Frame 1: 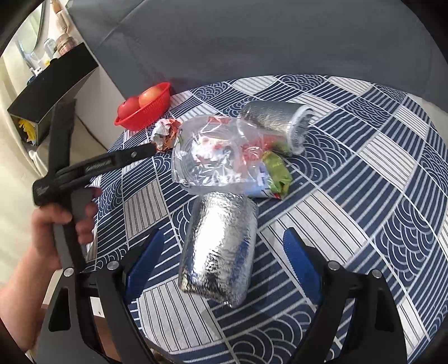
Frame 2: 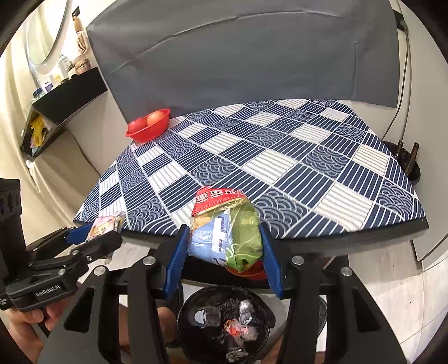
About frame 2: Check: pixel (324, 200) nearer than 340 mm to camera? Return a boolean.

True

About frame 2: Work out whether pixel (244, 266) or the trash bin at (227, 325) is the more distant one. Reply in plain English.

Between the trash bin at (227, 325) and pixel (244, 266), the one that lies farther from the camera is the trash bin at (227, 325).

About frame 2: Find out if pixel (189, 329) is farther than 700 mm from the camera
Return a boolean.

False

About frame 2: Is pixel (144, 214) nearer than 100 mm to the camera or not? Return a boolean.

False

